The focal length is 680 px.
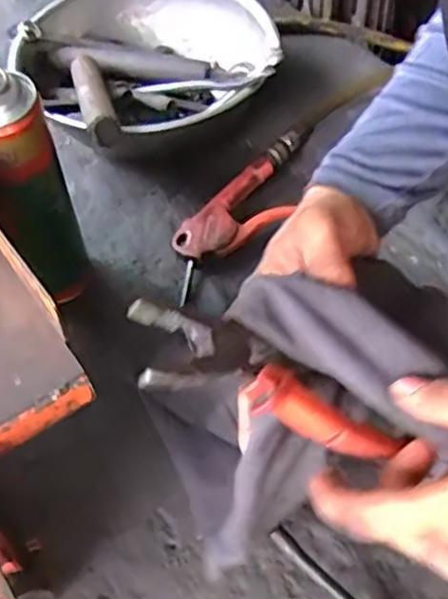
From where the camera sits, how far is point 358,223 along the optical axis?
40.4 centimetres

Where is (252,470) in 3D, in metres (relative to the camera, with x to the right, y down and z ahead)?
(0.016, 0.091, 0.353)

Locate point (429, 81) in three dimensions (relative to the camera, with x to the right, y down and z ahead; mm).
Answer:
(127, -134, 423)

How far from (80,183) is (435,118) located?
416 mm

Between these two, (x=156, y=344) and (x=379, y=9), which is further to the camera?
(x=379, y=9)

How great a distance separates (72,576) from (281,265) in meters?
0.276

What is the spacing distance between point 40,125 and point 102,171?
0.237 m

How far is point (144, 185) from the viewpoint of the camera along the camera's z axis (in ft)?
2.367

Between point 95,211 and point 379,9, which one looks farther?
point 379,9

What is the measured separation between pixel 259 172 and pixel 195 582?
391 millimetres

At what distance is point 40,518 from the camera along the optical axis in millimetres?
504

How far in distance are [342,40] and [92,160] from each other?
329 mm

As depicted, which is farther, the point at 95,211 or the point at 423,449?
the point at 95,211

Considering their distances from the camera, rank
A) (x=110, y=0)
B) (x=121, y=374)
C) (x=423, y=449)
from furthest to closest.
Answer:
(x=110, y=0) → (x=121, y=374) → (x=423, y=449)

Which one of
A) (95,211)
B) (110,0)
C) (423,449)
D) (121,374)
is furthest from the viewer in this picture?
(110,0)

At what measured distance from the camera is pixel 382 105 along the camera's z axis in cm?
43.3

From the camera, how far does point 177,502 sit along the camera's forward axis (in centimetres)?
50.9

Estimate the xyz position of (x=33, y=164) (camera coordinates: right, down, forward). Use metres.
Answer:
(-0.140, -0.099, 0.512)

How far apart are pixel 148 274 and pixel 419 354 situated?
1.161ft

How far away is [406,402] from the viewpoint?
312mm

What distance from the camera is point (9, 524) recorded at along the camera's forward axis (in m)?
0.492

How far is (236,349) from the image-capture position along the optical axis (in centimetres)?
32.1

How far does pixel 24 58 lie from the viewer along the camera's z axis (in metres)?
0.733
